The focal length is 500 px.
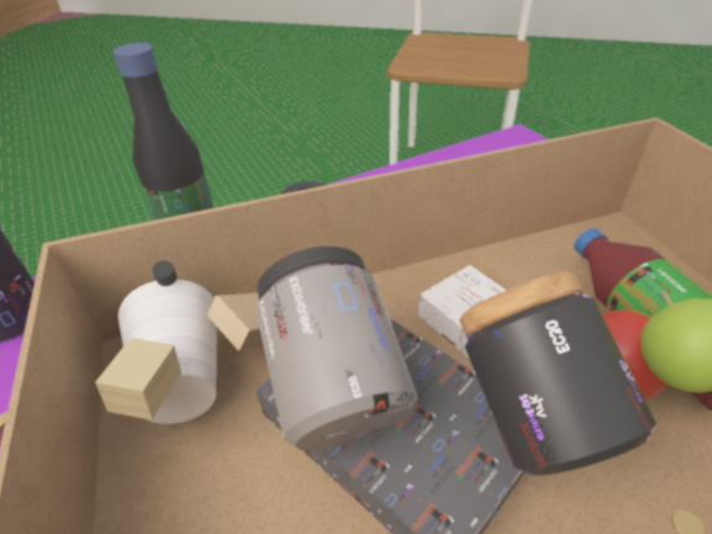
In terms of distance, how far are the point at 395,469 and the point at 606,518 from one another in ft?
0.492

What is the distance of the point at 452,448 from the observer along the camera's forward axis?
1.129 feet

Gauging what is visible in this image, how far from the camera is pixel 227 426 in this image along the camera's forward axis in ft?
1.319

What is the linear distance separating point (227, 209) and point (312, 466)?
221mm

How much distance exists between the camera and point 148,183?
45.8 centimetres

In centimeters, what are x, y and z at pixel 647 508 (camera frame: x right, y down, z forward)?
(20.2, 16.8, 34.4)

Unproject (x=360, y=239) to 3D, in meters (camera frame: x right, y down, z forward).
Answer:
(0.005, -0.027, 0.499)

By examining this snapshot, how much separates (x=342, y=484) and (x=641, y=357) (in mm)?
235

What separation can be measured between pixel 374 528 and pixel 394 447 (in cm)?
5.6

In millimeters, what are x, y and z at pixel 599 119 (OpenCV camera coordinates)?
(1130, -689, 2334)

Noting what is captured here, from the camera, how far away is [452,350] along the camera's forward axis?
1.486 ft

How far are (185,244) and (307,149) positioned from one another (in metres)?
1.828

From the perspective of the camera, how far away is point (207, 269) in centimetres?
46.1

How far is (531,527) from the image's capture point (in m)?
0.337

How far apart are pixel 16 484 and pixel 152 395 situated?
0.082 metres

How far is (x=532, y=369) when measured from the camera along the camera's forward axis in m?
0.284

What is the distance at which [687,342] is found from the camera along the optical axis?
308 millimetres

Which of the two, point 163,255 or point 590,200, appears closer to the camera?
point 163,255

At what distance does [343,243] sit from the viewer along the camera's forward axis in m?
0.494
